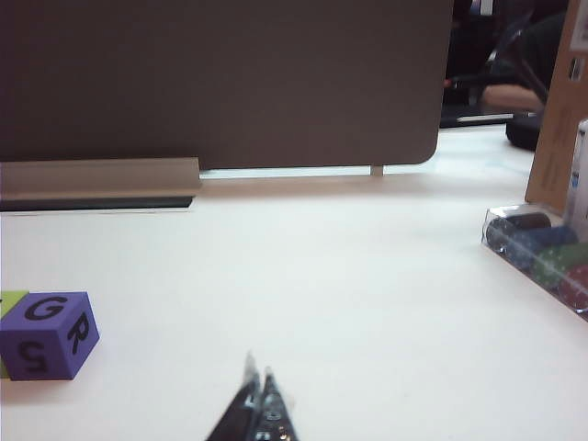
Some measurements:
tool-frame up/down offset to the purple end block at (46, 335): 15.7 cm down.
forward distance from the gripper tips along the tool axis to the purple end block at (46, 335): 15.6 cm.
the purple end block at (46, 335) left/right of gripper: Left.
